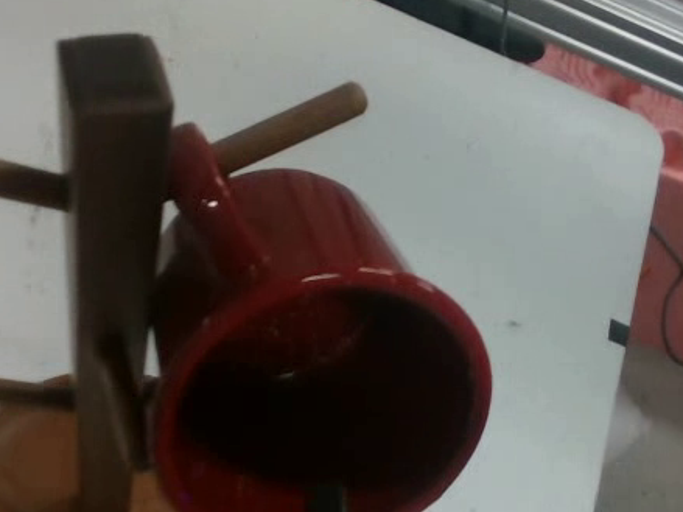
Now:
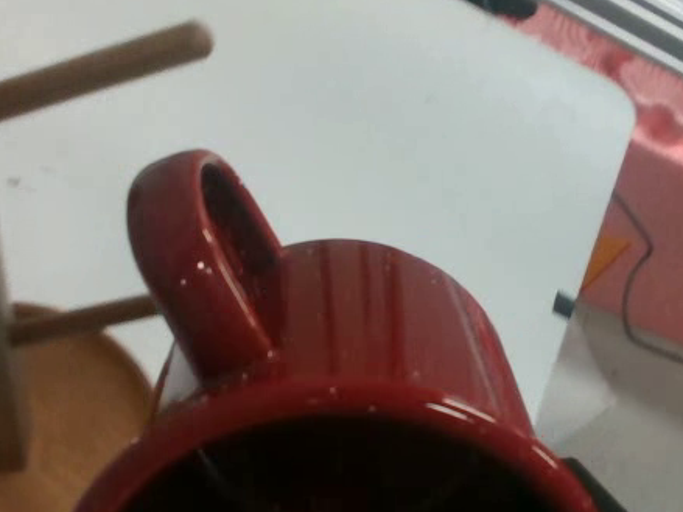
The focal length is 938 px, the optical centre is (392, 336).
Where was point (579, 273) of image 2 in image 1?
[630, 301]
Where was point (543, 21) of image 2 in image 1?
[552, 60]
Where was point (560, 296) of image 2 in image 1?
[615, 324]
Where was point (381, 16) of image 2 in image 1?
[413, 69]
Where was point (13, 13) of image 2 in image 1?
hidden
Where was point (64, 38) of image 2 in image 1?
hidden
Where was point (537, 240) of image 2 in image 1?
[585, 271]
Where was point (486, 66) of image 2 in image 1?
[516, 108]
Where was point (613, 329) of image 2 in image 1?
[637, 353]
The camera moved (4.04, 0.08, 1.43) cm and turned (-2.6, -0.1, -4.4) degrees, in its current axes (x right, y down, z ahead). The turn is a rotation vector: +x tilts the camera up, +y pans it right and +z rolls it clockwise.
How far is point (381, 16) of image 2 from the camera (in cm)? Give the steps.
In image 1: (413, 69)
Lens distortion: small
Corrected for the turn = (413, 69) rotated by (2.6, 0.1, 4.4) degrees = (437, 25)
Shift in x = 437 − 381 = 56 px
Pixels from centre = 437 − 392 = 45 px
Depth = (focal length × move right − pixels from centre × move ahead) ÷ shift = (938 × 4.04 − 45 × 1.43) ÷ 56 = (3789.52 − 64.35) ÷ 56 = 3725.17 ÷ 56 = 66.5 cm
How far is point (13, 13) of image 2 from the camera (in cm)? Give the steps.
In image 1: hidden, so can't triangulate
Depth ≈ 57.5 cm
